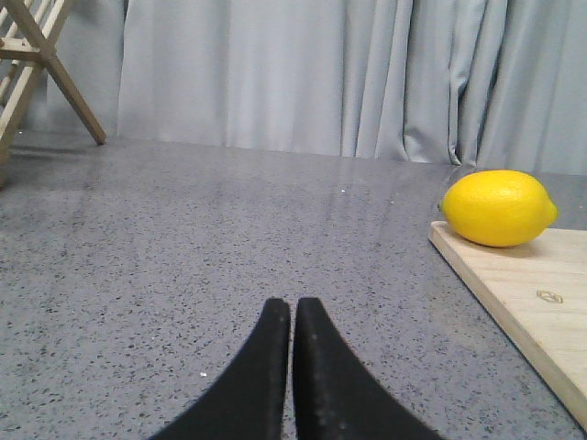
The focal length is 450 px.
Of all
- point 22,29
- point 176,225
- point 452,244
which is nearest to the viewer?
point 452,244

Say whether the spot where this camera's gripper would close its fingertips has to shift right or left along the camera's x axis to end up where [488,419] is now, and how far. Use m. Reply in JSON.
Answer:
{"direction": "right", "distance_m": 0.099}

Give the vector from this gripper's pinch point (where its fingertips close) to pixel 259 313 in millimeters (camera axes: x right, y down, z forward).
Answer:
(-23, 42, 187)

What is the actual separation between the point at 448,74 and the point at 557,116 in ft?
0.762

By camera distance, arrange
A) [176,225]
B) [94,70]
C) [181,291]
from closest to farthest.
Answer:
[181,291] → [176,225] → [94,70]

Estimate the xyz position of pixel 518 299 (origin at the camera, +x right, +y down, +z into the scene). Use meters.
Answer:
(0.156, 0.068, 0.316)

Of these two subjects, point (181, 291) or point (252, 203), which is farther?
point (252, 203)

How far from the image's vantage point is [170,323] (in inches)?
11.23

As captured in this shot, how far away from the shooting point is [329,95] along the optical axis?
0.743m

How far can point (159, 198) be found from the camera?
1.636 ft

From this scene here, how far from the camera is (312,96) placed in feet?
2.432

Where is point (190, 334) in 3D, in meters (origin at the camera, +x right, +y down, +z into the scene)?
(-0.063, 0.081, 0.276)

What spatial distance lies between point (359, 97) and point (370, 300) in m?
0.490

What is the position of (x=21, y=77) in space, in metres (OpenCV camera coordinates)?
(-0.309, -0.141, 0.518)

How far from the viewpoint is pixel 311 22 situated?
70.0cm

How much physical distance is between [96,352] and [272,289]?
12.6 centimetres

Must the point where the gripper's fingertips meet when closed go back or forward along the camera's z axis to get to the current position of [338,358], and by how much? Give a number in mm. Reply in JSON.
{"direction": "back", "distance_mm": 32}

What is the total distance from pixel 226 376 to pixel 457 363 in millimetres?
231

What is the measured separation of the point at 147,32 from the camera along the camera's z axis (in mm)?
697

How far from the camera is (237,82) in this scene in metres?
0.754

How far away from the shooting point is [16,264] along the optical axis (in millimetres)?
338

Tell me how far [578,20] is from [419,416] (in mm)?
769

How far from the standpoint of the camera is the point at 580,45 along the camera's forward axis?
29.67 inches

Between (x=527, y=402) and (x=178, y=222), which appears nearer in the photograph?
(x=527, y=402)

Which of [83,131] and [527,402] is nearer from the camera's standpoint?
[527,402]

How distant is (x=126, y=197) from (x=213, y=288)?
0.216 meters

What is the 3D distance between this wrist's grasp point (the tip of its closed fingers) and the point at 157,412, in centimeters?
13.7
